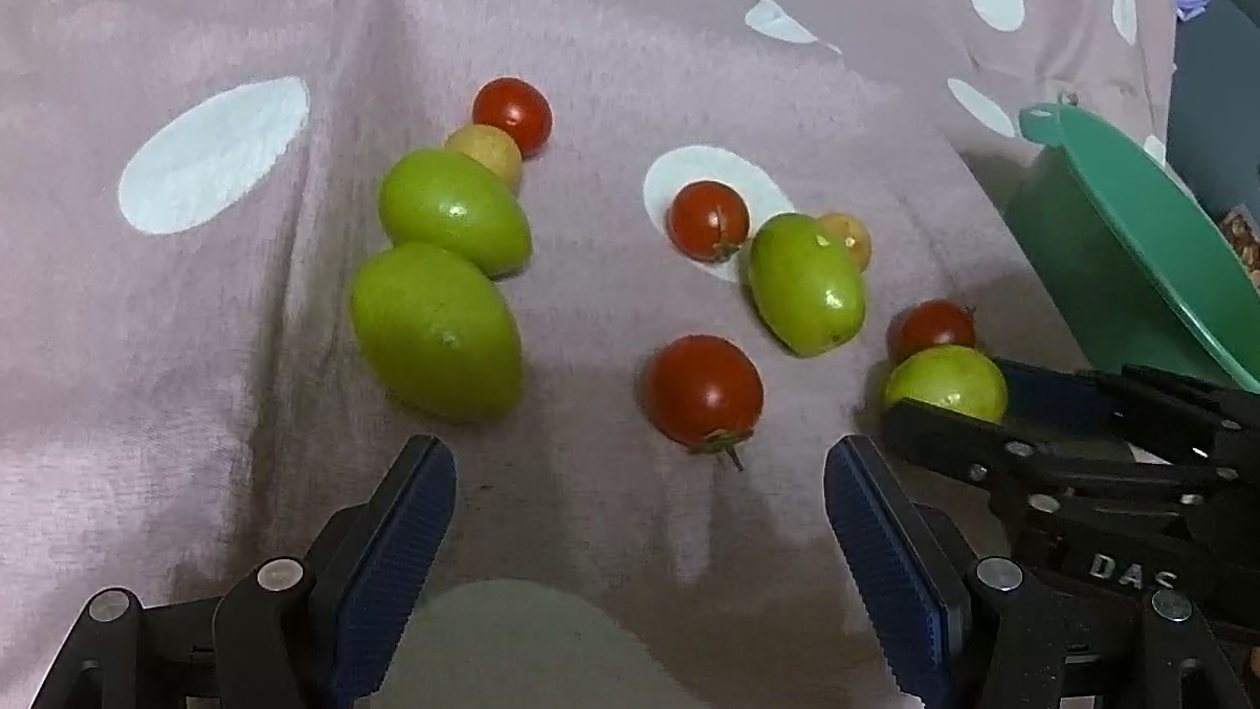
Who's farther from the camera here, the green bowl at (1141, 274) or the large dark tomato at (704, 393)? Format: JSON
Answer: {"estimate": "green bowl"}
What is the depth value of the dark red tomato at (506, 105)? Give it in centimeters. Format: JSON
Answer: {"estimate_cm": 21.3}
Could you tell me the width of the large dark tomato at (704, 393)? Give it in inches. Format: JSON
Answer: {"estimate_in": 1.3}
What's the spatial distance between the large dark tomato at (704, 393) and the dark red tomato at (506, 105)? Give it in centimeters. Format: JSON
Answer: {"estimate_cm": 12.0}
